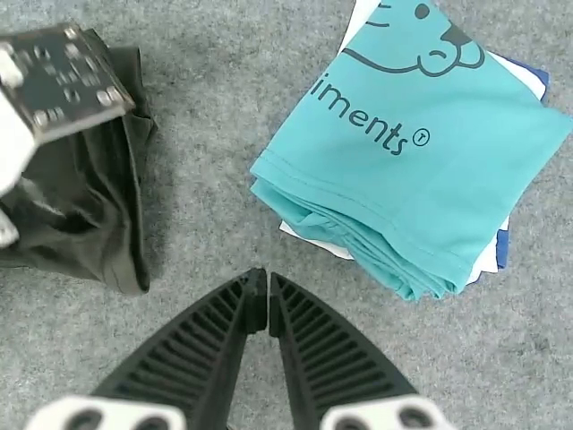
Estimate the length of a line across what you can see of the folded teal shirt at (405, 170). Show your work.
Real span ≈ 16.0 cm
Edges: (351, 259), (482, 48)
Span in the image = √((482 − 351)² + (259 − 48)²) = 248 px
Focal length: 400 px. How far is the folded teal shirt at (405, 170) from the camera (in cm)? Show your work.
Depth = focal length × real span ÷ span in the image = 400 × 16.0 ÷ 248 = 25.8 cm
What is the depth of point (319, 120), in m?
0.252
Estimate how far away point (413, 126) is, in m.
0.257
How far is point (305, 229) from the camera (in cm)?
25.6
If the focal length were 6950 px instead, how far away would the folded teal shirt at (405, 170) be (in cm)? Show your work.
Depth = focal length × real span ÷ span in the image = 6950 × 16.0 ÷ 248 = 448.4 cm
